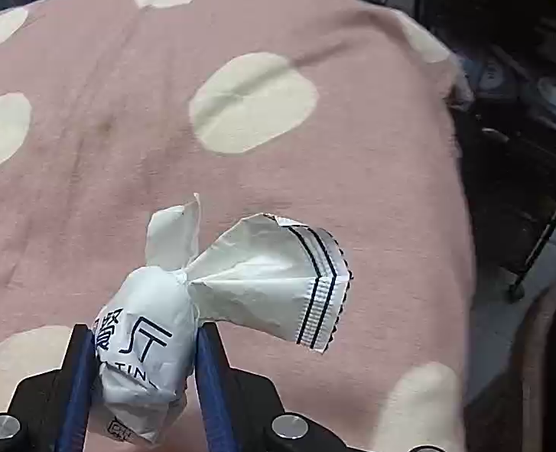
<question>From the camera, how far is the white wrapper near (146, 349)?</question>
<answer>About 10.8 cm.</answer>
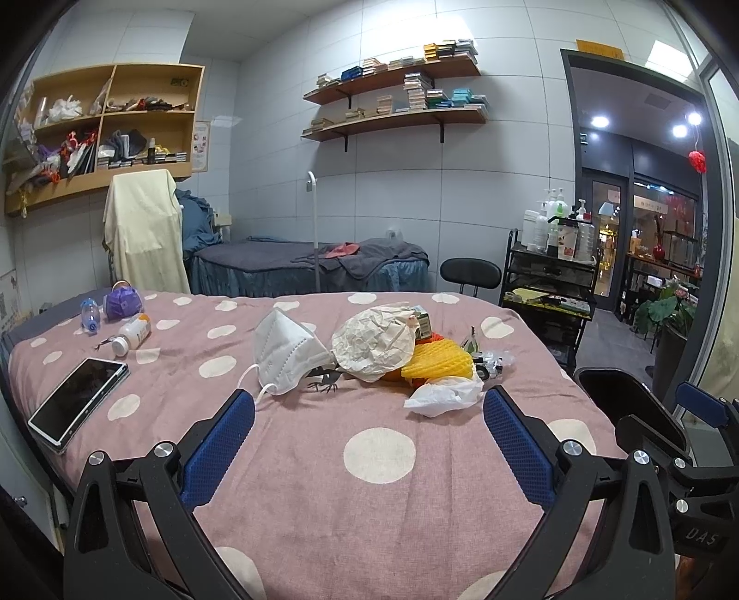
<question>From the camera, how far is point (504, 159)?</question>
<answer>About 119.9 cm.</answer>
